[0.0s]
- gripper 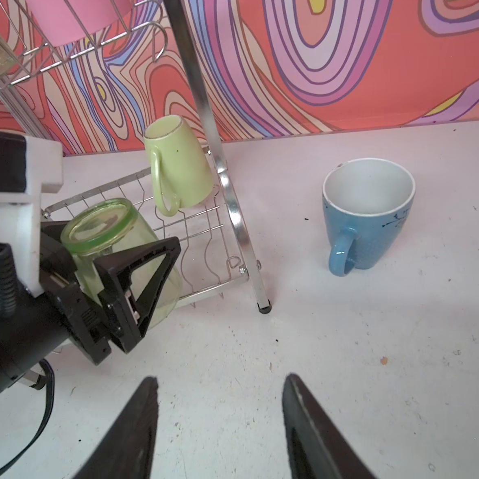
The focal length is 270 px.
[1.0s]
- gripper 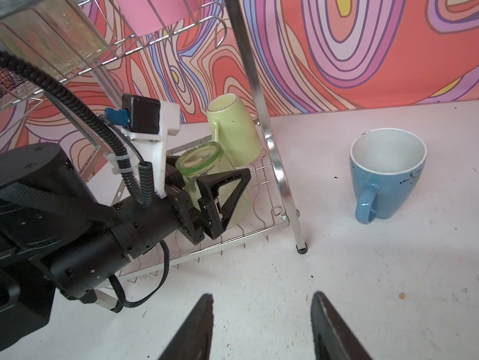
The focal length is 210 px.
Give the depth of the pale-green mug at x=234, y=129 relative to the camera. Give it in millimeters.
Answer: 356
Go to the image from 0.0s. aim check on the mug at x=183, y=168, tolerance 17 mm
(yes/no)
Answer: no
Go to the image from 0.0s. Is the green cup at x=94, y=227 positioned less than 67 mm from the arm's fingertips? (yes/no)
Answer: no
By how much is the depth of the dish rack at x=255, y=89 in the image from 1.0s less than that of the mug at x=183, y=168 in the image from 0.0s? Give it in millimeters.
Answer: 144
